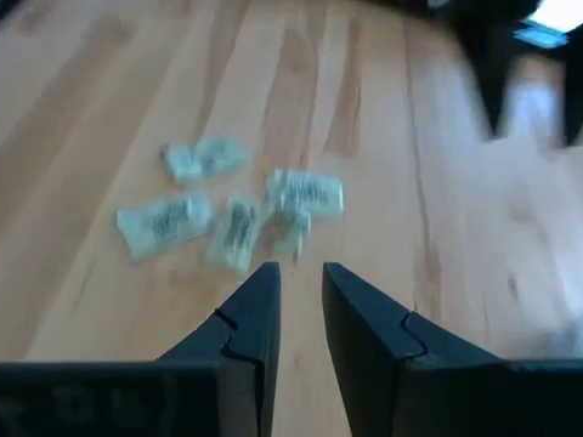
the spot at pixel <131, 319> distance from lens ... 21.9 centimeters
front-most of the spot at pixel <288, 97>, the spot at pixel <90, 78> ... the spot at pixel <90, 78>
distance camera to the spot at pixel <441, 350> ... 6.4 centimeters
